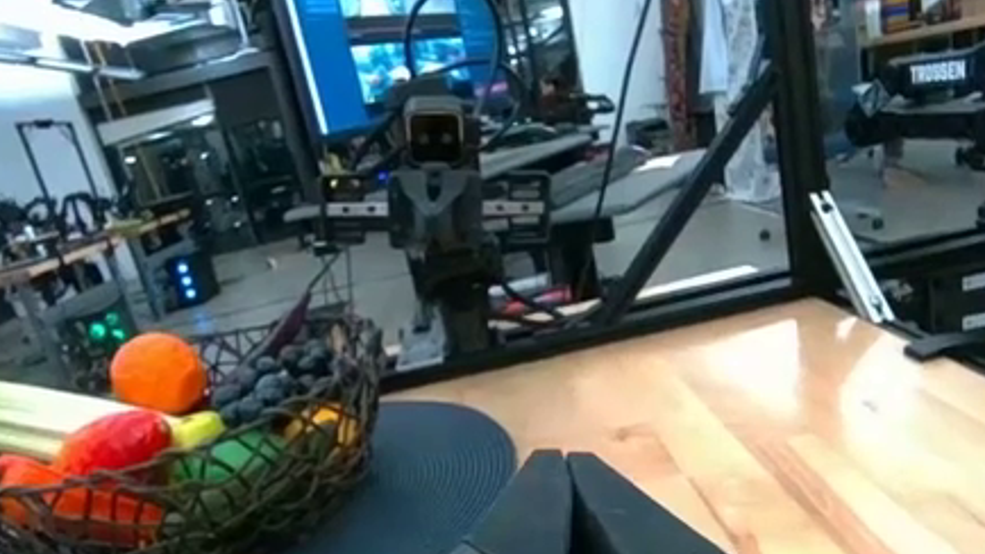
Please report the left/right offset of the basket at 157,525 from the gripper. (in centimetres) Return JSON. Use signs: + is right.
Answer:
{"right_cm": -21}
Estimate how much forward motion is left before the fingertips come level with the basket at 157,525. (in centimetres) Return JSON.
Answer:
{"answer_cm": 27}
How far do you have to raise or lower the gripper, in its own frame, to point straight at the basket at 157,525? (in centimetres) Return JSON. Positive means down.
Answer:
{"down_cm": 18}
